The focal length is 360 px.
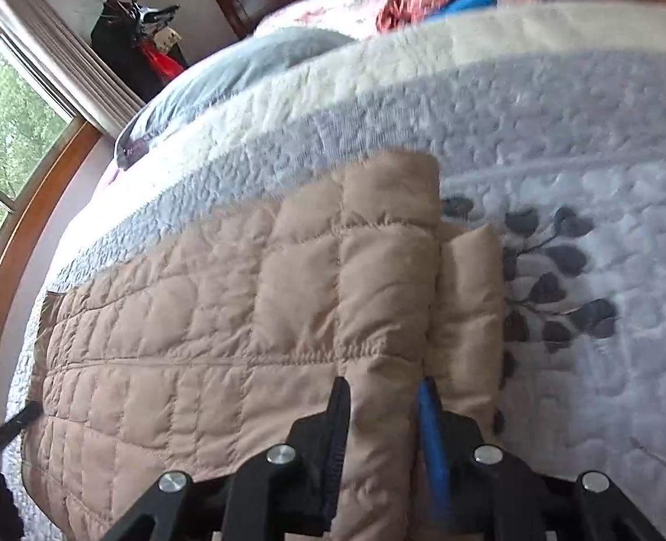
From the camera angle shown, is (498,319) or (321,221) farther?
(321,221)

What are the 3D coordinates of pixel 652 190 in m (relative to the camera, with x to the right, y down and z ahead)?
(0.191, -0.056, 0.148)

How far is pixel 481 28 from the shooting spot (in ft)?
1.100

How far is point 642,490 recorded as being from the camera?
87 mm

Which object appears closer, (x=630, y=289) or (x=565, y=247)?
(x=630, y=289)

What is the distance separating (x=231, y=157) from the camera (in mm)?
390

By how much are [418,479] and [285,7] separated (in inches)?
100.82

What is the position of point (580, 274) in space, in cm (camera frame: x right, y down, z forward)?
(12.6, 0.0, 15.2)

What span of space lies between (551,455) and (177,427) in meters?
0.188

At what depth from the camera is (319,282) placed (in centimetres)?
16.5

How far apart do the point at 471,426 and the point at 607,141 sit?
22.2 cm

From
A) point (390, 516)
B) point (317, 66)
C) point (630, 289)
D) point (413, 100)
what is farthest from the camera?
point (317, 66)

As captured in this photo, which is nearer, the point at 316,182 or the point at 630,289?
the point at 630,289

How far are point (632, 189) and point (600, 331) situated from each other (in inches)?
3.90

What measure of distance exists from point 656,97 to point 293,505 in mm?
352

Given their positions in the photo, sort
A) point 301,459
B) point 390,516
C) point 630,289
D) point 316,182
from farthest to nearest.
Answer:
point 316,182 > point 630,289 > point 390,516 > point 301,459

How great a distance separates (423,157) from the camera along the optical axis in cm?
18.4

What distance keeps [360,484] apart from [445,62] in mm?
375

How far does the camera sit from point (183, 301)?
0.216 m

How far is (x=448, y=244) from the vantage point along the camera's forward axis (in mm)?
160

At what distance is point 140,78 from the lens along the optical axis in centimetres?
174.3

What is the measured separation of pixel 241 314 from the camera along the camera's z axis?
183mm

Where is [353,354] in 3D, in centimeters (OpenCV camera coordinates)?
(0.8, 3.3, 13.6)
